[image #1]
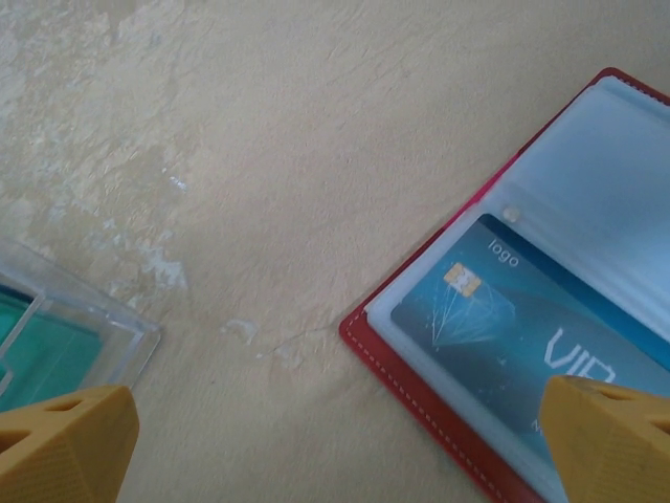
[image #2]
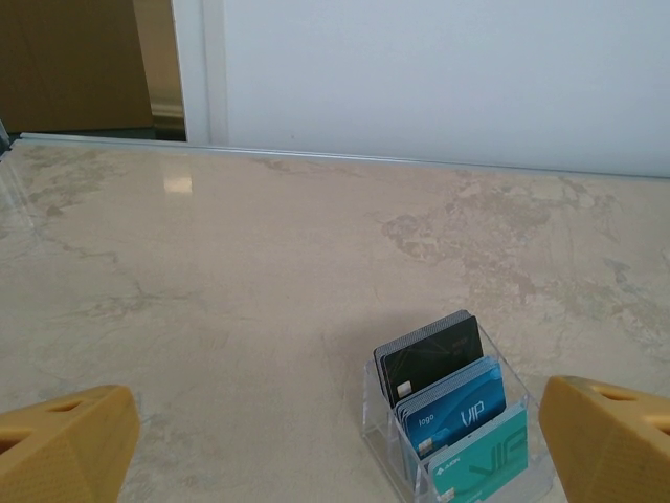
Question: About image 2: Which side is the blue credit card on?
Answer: Right.

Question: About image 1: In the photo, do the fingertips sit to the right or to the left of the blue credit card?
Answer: Left.

